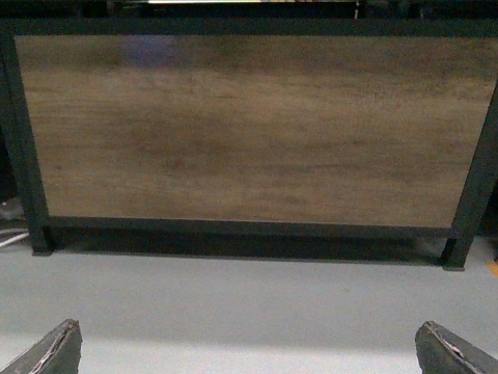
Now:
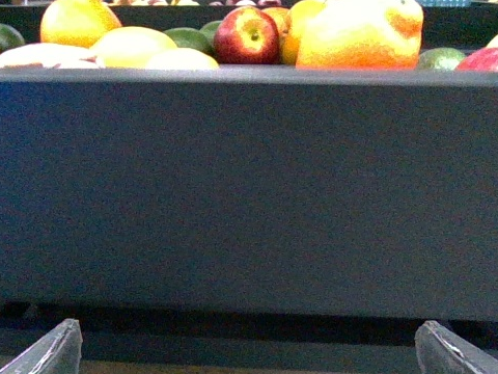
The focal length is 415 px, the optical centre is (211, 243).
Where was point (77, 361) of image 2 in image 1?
on the gripper
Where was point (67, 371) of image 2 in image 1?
on the gripper
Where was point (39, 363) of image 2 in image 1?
on the gripper
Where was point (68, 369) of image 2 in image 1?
on the gripper
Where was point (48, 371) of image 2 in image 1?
on the gripper
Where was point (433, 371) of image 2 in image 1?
on the gripper
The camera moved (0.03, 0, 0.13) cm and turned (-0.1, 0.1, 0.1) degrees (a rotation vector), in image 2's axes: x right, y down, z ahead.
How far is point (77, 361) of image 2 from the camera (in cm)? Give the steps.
In image 1: it moves with the camera, so can't triangulate
Estimated depth ≈ 10.0 cm
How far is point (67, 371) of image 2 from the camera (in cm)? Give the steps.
In image 1: it moves with the camera, so can't triangulate
Estimated depth ≈ 9.2 cm
